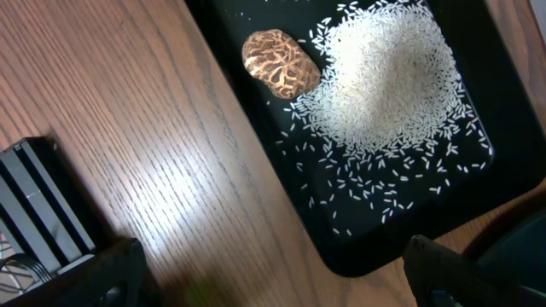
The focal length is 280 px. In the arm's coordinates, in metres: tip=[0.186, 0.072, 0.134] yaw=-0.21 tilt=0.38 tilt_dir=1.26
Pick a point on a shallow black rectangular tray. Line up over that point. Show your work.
Shallow black rectangular tray: at (228, 18)
Where the gripper would land: (267, 179)
Gap right in the image ~ -0.033 m
Gap up in the image ~ 0.136 m
Image right, in the arm's axes = (cos(yaw), sin(yaw)) = (cos(-0.21), sin(-0.21)) = (0.978, -0.208)
Image up, in the arm's axes = (-sin(yaw), cos(yaw)) = (0.208, 0.978)
Move = gap right * image right + gap up * image up = -0.033 * (0.978, -0.208) + 0.136 * (0.208, 0.978) = (-0.004, 0.140) m
Goal = tip + move = (0.186, 0.072) + (-0.004, 0.140) = (0.182, 0.212) m
Length of the move = sqrt((-0.004)**2 + 0.140**2) = 0.140 m
Lined up before the move (within 0.02 m)? 0.140 >= 0.02, so no
